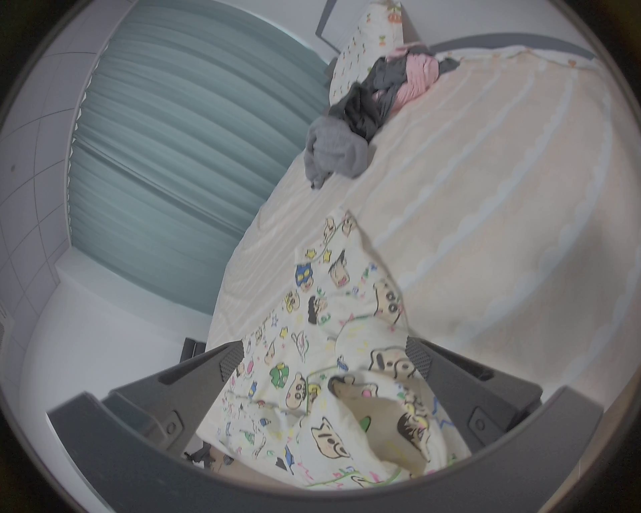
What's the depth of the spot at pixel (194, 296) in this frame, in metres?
Roughly 2.022 m from the viewpoint.
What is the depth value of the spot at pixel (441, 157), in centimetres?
Roughly 18.7 cm.
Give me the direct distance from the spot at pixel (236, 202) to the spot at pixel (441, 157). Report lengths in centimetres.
164.7 cm
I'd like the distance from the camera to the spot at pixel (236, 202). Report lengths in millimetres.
Around 1479 mm.
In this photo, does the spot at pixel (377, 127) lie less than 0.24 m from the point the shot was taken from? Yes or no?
no
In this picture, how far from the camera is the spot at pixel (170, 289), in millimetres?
It's about 1855 mm away.
